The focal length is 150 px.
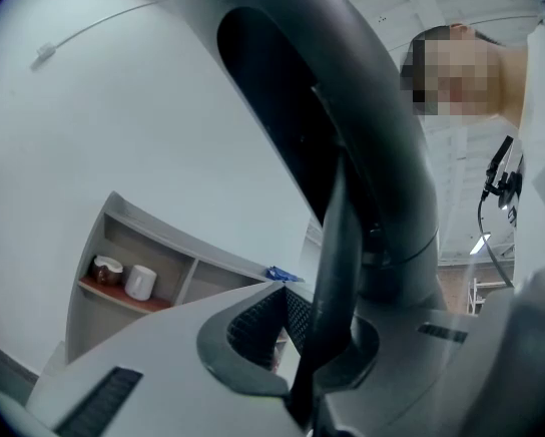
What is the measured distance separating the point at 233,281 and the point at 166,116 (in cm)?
82.3

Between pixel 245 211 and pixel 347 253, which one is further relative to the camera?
pixel 245 211

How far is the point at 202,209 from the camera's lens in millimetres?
627

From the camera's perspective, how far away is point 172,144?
0.548 metres

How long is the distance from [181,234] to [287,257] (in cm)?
62.1

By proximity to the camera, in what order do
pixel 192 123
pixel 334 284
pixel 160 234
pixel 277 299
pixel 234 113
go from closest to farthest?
pixel 334 284 → pixel 277 299 → pixel 160 234 → pixel 192 123 → pixel 234 113

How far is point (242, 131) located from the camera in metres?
0.790

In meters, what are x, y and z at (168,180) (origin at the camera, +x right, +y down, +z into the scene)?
(-0.424, -0.146, 0.541)

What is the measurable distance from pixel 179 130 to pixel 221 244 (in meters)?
0.553

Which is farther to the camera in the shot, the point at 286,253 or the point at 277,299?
the point at 286,253

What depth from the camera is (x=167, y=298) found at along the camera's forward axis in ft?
1.598

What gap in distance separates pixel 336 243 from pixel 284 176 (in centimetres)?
96.4

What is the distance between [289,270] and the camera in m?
0.946

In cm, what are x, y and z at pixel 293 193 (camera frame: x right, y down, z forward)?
(14.2, -17.0, 103.1)

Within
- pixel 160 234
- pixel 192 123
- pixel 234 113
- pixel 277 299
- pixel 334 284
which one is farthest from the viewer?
pixel 234 113

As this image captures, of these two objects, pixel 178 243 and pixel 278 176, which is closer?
pixel 178 243

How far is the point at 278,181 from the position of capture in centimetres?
93.7

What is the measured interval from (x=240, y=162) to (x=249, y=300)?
0.781 m

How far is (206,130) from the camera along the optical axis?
653mm

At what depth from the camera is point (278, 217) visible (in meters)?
0.915

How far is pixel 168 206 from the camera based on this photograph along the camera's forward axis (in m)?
0.537

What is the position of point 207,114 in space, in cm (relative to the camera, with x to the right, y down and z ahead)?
(-34.4, -53.2, 65.4)

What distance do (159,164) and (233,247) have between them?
1.580 feet
